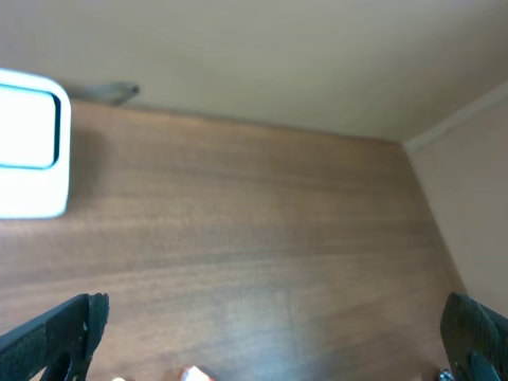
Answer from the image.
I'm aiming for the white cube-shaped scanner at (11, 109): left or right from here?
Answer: left
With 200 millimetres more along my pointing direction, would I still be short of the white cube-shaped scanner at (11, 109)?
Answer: yep
